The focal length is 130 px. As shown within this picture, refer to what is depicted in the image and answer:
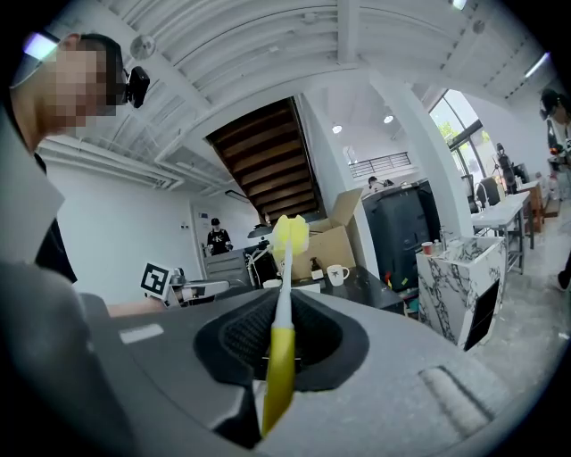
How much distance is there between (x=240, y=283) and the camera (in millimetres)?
1103

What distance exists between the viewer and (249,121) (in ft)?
4.883

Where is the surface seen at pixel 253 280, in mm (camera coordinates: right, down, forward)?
(-274, 496, 1084)

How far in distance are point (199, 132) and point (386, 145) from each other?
4605 mm

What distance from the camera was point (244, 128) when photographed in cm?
151.0

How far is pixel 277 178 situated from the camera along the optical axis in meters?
2.314

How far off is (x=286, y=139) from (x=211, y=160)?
1264mm

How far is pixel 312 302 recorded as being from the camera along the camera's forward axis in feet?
0.264

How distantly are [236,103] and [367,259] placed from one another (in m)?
1.967

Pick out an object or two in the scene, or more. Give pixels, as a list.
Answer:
- brush (276, 358)

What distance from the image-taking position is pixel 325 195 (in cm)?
225.7

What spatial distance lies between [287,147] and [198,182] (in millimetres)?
1997

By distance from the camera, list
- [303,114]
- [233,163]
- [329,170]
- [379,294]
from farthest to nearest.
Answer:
[233,163] > [303,114] > [329,170] > [379,294]

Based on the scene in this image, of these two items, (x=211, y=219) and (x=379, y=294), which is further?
(x=211, y=219)

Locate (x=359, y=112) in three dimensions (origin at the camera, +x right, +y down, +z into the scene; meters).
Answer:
(1.541, -2.315, 2.141)

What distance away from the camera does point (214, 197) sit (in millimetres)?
3310

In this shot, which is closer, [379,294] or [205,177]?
[379,294]

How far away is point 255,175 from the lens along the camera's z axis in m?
2.170
